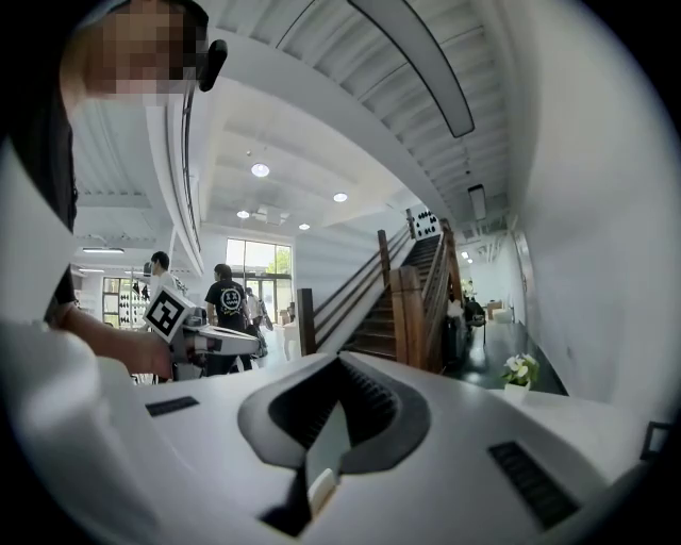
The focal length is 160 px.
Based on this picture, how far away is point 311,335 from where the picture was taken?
1.95m

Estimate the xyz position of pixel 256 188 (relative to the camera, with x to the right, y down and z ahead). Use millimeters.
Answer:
(-3049, -3072, 5001)

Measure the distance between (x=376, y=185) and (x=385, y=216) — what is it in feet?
7.22

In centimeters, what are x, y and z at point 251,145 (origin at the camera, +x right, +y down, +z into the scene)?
(-250.4, -359.1, 341.1)

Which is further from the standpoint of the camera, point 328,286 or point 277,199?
point 277,199

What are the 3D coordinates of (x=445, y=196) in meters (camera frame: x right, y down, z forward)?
(1.696, -1.273, 2.212)

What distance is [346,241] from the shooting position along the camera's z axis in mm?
2809

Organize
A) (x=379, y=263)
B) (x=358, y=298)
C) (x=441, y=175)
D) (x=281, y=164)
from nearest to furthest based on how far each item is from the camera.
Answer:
(x=441, y=175), (x=358, y=298), (x=379, y=263), (x=281, y=164)

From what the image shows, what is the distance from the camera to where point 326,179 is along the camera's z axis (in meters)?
5.04

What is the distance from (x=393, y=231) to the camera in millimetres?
4062

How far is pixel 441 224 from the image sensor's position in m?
2.56

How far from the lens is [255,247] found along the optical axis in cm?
703.0

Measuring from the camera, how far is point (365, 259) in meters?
3.06

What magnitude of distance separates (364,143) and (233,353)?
5.364 ft

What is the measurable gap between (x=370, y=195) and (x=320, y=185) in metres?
1.98

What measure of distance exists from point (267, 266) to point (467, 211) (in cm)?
767.6

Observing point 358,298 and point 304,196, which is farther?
point 304,196

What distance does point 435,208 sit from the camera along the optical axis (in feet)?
7.44

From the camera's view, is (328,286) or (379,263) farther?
(379,263)

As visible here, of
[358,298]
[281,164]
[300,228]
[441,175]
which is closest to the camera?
[441,175]

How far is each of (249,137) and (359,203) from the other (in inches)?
177.36

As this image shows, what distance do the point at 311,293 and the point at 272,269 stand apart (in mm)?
6122

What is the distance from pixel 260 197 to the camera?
5.41 m
